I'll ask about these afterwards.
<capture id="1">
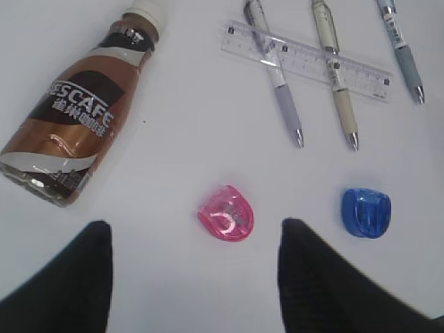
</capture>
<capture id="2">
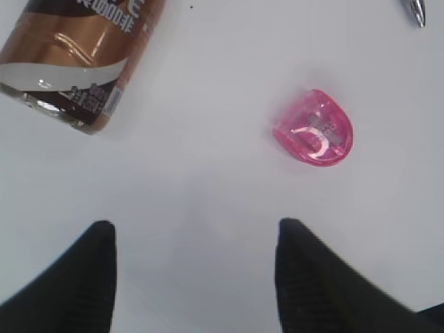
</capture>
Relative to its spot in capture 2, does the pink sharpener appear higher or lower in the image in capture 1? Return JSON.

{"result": "lower"}

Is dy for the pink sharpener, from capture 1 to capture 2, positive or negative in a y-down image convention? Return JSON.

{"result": "negative"}

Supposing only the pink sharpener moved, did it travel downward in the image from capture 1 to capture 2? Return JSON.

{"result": "no"}

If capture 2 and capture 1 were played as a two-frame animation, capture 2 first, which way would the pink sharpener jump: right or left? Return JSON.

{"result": "left"}

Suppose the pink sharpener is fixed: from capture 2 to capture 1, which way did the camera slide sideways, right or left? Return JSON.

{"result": "right"}

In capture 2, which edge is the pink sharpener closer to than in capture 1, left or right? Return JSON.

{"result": "right"}

